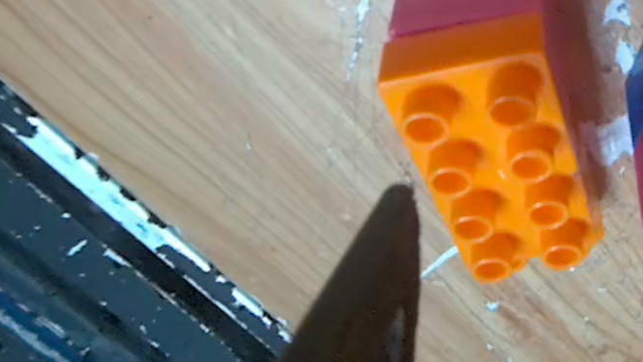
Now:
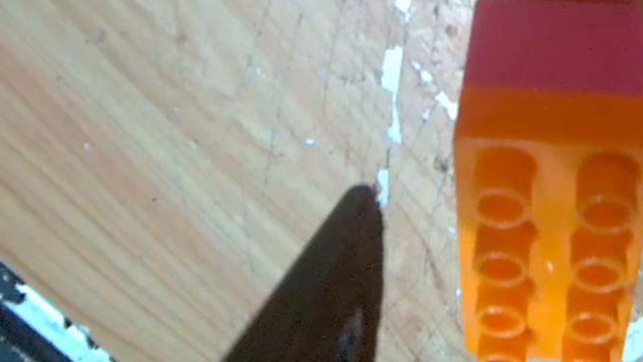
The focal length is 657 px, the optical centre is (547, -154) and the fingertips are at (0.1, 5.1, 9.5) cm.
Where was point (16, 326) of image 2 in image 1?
[30, 161]
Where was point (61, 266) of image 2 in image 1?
[68, 91]
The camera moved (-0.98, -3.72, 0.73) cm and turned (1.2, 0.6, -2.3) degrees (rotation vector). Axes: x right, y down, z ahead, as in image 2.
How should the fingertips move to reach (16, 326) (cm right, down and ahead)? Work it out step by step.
Same point in image 1: (30, 161)
Lens distortion: small
Corrected for the turn = (30, 161) rotated by (-1.2, -0.6, 2.3) degrees = (1, 159)
Parallax in y = 159 - 326 = -167 px
Pixels from centre = 159 - (-154) = 313 px
Depth = (focal length · move down - pixels from centre · move ahead) / parallax = (657 · (-3.72) - 313 · 0.73) / (-167) = (-2444.04 - 228.49) / (-167) = -2672.53 / (-167) = 16.0 cm
Right of the camera ≈ -13.0 cm
Down from the camera ≈ 10.9 cm
Offset = (right, down, depth) - fingertips = (-13.0, 10.9, 16.0) - (0.1, 5.1, 9.5) = (-13.1, 5.8, 6.5) cm
Between the fingers? no
